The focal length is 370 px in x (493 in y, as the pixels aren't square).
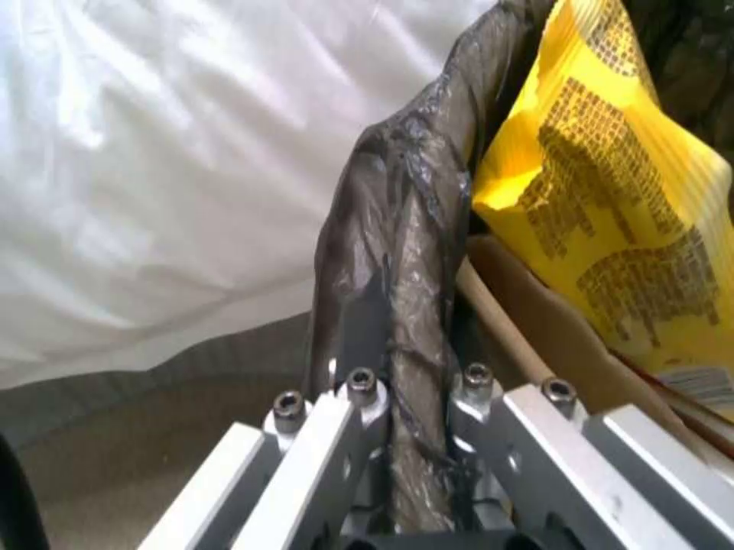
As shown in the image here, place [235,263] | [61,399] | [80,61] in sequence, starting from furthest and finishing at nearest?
1. [61,399]
2. [235,263]
3. [80,61]

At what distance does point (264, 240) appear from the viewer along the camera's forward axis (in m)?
0.29

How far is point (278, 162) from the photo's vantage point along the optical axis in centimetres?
26.5

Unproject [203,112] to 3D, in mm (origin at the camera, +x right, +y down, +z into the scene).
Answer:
(-106, -82, 244)

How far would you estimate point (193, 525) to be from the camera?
0.232ft

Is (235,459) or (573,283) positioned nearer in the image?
(235,459)

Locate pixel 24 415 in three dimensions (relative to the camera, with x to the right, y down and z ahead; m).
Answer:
(-0.545, 0.163, 0.593)

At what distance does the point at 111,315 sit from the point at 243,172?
0.499 feet

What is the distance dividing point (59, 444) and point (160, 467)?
19.0cm

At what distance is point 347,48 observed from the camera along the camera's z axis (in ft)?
0.81

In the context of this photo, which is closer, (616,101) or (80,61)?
(616,101)

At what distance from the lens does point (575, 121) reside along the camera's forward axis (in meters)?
0.10

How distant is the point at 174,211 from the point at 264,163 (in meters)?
0.07

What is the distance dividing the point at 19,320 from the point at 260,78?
0.837ft

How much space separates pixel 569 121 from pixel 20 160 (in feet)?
1.04

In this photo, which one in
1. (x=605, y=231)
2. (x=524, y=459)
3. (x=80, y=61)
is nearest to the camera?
(x=524, y=459)

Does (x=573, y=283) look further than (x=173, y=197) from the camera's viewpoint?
No

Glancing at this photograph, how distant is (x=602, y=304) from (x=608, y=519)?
8.7cm

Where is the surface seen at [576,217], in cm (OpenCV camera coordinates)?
(6.6, -1.5, 11.7)

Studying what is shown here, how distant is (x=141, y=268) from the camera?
0.29 metres

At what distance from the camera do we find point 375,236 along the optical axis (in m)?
0.13

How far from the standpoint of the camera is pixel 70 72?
22.7 centimetres

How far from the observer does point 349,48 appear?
0.813 feet
